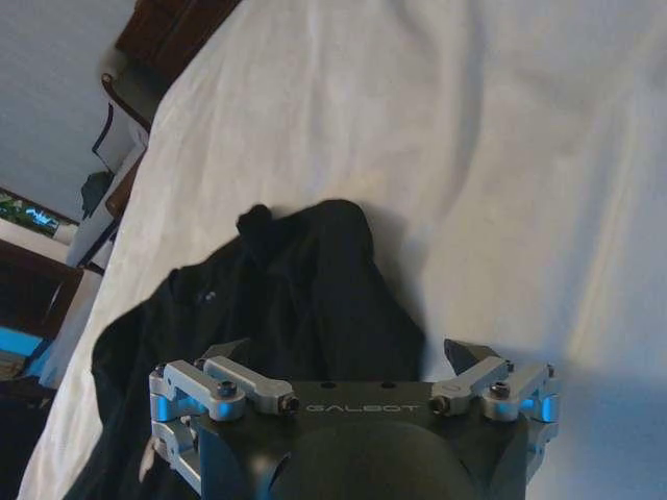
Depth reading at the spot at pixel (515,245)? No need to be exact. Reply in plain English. That's 9 inches.
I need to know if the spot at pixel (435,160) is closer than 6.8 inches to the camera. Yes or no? no
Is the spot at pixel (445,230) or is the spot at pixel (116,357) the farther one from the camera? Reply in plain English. The spot at pixel (116,357), I'd say.
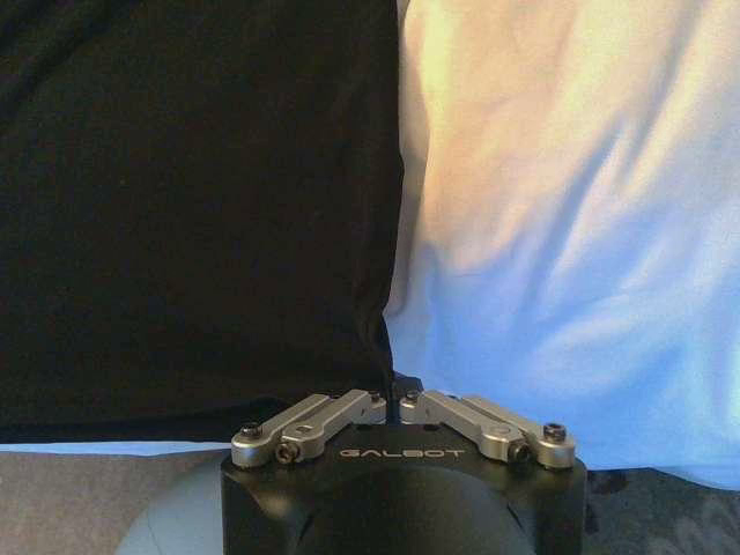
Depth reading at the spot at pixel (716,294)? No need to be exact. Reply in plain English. That's 10 inches.
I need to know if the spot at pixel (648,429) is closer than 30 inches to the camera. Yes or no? yes
